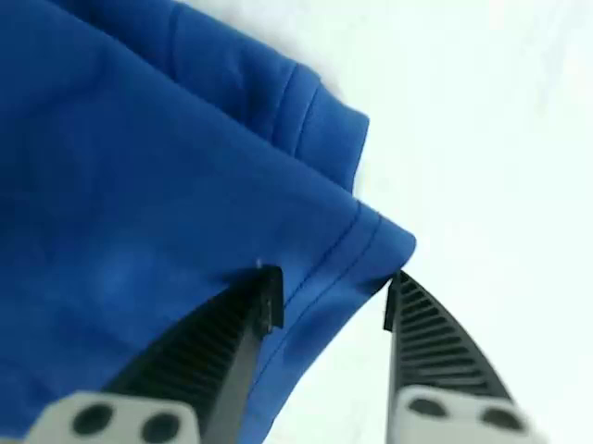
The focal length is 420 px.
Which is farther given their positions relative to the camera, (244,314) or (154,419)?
(244,314)

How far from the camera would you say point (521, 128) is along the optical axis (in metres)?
0.135

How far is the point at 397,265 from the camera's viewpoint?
130 millimetres

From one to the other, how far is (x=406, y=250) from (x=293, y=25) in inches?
2.98

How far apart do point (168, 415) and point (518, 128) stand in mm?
128

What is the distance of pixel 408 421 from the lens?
0.072 metres

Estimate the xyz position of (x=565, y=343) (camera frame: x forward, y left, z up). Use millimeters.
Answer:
(164, -102, -47)

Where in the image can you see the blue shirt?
[139,185]

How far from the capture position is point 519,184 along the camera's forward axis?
0.141m

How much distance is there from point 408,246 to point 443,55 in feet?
0.193

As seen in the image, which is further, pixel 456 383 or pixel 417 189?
pixel 417 189

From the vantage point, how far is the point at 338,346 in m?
0.165

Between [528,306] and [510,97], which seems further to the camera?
[528,306]

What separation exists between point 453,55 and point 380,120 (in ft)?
0.093

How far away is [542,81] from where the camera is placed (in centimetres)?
13.0

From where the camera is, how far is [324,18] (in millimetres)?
124

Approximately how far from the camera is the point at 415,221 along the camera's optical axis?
14.6 cm

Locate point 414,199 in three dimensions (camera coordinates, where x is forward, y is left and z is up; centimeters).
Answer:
(14.3, -3.8, 0.8)
